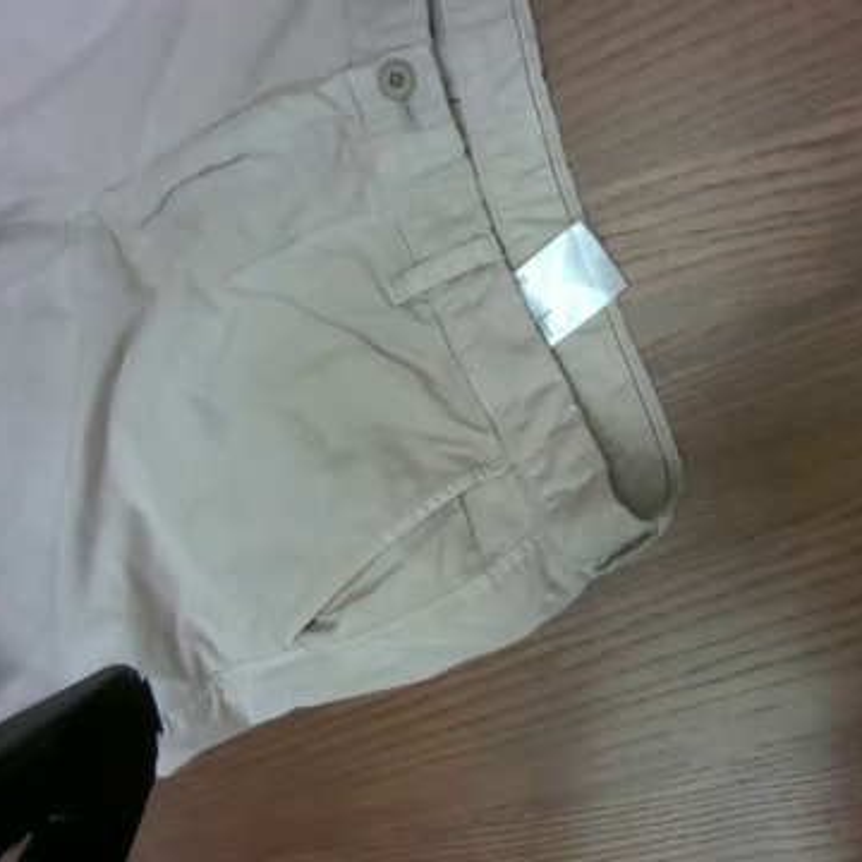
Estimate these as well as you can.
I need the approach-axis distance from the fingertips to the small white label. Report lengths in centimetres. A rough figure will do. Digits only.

28

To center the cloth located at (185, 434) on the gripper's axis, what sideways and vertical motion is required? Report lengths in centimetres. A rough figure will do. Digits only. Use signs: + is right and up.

(-17, -10)

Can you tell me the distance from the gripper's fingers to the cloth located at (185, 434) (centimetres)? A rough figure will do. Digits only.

35

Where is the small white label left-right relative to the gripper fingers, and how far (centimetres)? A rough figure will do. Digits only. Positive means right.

+2

